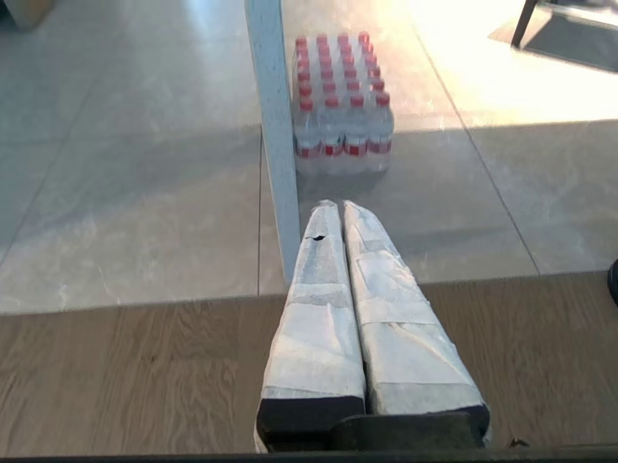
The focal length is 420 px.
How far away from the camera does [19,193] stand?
113.2 cm

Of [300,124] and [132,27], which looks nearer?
[300,124]

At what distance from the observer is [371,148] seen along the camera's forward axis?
3.580 ft

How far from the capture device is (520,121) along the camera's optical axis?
1.288 metres

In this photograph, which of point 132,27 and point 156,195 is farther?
point 132,27

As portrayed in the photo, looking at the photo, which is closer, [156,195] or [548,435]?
[548,435]

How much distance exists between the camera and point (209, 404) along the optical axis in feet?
2.462

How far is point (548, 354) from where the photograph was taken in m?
0.801

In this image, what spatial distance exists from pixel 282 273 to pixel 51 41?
159.9cm

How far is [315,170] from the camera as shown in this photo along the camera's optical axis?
3.718 feet

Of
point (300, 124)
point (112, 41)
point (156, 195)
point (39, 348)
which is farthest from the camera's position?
point (112, 41)

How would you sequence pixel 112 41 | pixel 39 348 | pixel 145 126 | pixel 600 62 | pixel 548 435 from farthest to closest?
pixel 112 41 > pixel 600 62 > pixel 145 126 > pixel 39 348 > pixel 548 435

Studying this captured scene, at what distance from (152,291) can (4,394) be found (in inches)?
12.67

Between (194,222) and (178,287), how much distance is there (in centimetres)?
19.6

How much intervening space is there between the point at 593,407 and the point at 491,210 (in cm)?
47.9

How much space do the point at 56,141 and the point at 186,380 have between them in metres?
0.940

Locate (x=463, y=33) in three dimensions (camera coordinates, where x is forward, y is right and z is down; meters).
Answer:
(1.690, 0.616, -0.794)

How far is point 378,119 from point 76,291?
80.4 centimetres

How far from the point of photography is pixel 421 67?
4.976 ft

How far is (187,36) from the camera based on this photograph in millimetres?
1747

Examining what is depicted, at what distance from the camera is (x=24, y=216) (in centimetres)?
107.5

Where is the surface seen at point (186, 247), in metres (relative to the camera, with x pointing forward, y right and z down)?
(0.994, -0.293, 0.041)

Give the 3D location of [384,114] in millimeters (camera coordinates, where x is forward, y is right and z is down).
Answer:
(1024, 183, -282)
